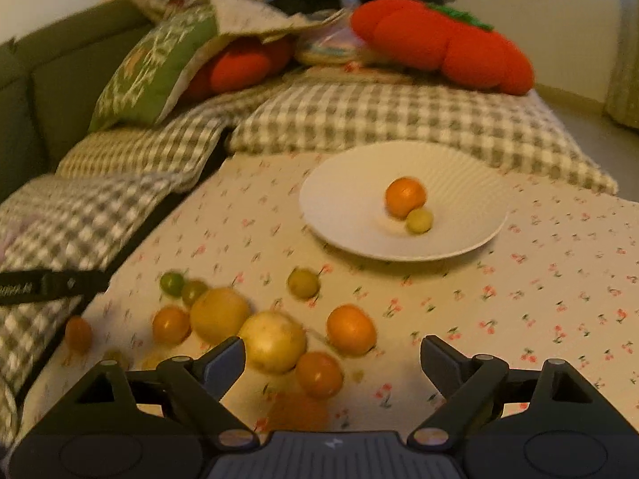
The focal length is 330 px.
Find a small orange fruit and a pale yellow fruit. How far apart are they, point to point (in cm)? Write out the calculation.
Small orange fruit: pixel (405, 193), depth ≈ 31.7 cm
Pale yellow fruit: pixel (220, 312), depth ≈ 24.4 cm
Gap in the image plane ≈ 19.2 cm
Depth gap = 31.7 − 24.4 = 7.3 cm
Straight-line distance = √(gap in the image plane² + depth gap²) = √(19.2² + 7.3²) = 20.5 cm
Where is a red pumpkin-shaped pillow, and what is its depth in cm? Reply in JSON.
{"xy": [420, 37], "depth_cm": 42.2}
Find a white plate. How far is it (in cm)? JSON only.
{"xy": [343, 191], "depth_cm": 36.0}
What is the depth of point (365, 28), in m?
0.479
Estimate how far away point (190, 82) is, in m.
0.511
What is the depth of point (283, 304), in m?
0.288
